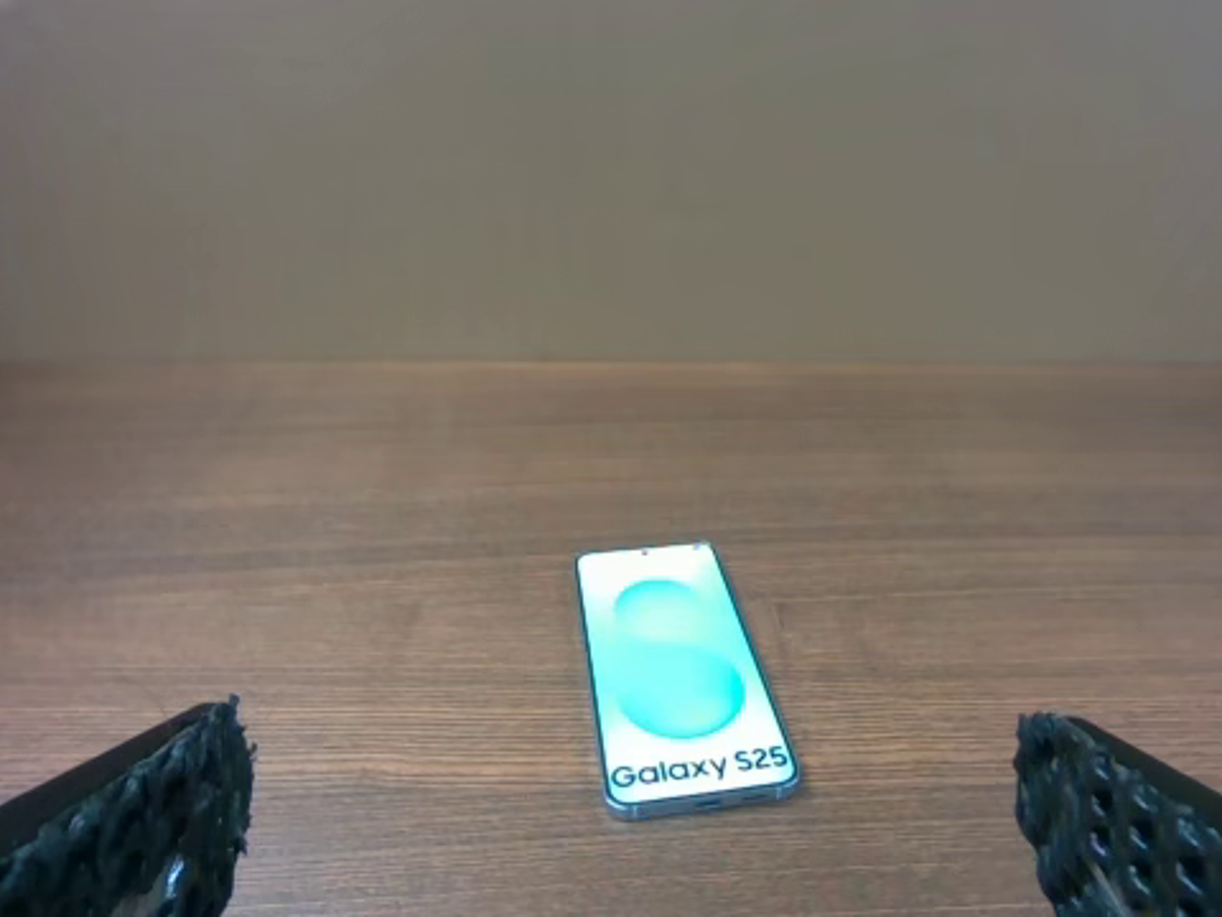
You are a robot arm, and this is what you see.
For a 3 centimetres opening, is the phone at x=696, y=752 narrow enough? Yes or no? no
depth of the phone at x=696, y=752 299 millimetres
